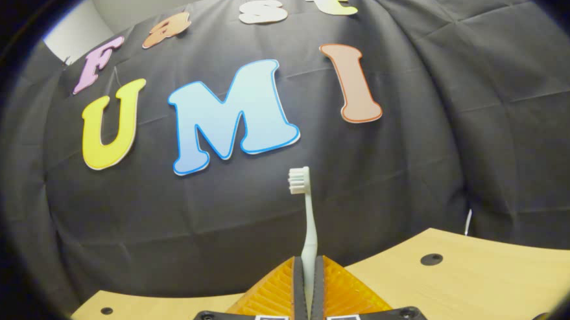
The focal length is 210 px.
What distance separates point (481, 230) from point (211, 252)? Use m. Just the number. 0.982
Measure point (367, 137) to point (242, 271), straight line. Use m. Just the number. 0.629
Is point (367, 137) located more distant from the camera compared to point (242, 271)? yep
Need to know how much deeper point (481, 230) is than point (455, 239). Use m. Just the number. 0.074
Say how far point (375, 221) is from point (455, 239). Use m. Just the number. 0.280
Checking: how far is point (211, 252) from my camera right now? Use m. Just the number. 0.537
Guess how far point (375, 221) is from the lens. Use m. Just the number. 0.607
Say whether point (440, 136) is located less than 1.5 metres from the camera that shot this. yep
